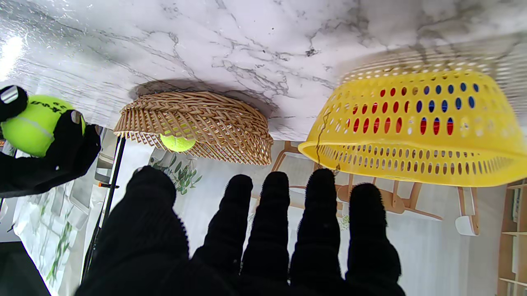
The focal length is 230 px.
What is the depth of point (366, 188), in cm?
11.9
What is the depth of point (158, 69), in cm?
27.0
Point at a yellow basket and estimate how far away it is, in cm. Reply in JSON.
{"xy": [416, 131], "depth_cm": 14.3}
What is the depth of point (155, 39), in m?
0.205
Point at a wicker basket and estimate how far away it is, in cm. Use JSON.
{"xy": [193, 123], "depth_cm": 27.8}
